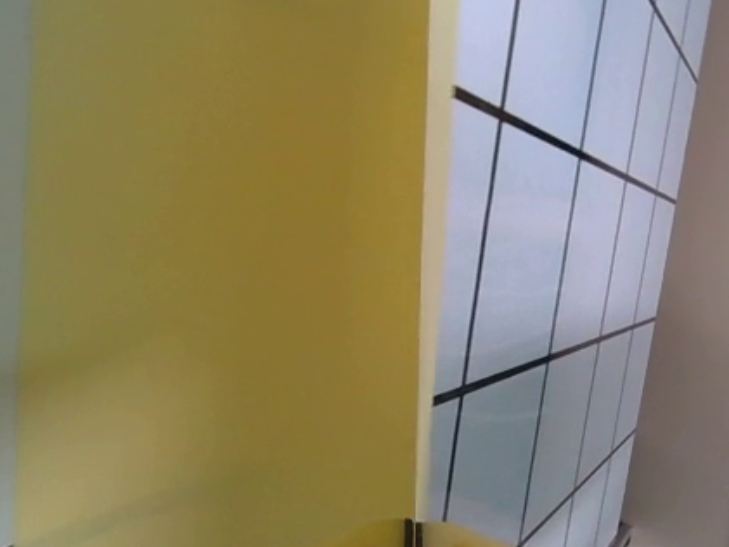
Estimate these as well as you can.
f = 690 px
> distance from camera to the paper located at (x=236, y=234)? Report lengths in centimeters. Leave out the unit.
14.1
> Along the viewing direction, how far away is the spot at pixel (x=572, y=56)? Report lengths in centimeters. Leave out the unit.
29.4
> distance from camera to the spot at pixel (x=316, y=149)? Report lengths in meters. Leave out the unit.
0.158
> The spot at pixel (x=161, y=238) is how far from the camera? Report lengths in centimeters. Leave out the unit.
12.6
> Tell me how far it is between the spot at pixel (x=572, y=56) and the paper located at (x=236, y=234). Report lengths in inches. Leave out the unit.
8.2
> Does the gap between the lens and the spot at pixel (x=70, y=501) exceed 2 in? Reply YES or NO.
YES
